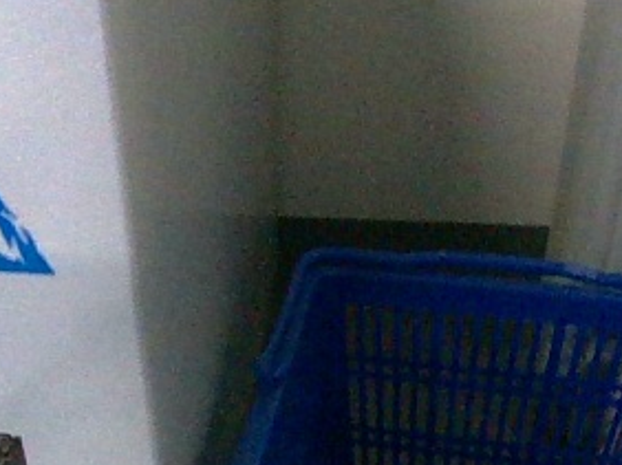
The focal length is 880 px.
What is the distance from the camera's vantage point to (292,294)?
668 mm

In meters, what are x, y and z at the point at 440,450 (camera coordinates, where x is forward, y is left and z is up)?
(0.769, -0.114, -0.193)

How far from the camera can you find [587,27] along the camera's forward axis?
0.850m

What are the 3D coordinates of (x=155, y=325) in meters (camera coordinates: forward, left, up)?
(0.431, 0.076, -0.046)

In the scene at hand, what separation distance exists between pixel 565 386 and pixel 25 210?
49.9 cm

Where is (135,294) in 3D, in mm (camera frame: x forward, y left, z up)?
(398, 80, -28)

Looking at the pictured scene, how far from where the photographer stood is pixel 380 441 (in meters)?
0.769

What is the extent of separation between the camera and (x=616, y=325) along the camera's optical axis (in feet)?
2.183

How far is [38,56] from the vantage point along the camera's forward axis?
1.113ft

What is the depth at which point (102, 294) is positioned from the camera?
1.299ft

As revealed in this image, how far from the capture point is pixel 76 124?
0.354m

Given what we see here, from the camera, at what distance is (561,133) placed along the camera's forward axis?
934 mm

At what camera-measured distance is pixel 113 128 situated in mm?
355
